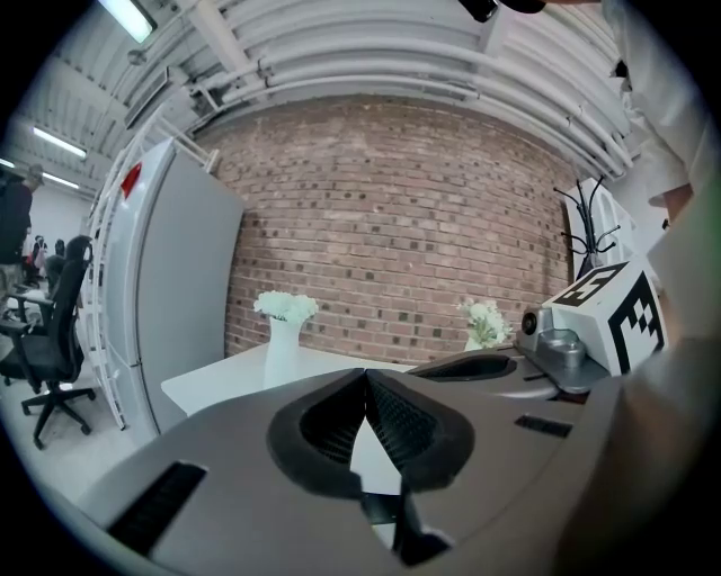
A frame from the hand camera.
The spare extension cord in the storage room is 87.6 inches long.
Camera-to-spot at pixel x=286, y=235 range?

85.3 cm.

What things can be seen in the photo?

Flowers in a vase, white table, brick wall, office chair, coat rack, patterned cube, gripper

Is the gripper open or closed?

Closed, with the fingertips together

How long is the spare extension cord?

The spare extension cord is 87.6 inches long.

whats closer to the camera the spot at pixel x=247, y=155 or the vase at pixel x=279, y=349

The vase at pixel x=279, y=349.

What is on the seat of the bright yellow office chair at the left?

The office chair is black, not yellow, and its seat looks empty

closer one? the spot at pixel x=500, y=368 / the spot at pixel x=293, y=192

The spot at pixel x=500, y=368.

Find the depth of the spot at pixel x=272, y=161.

89.1 cm.

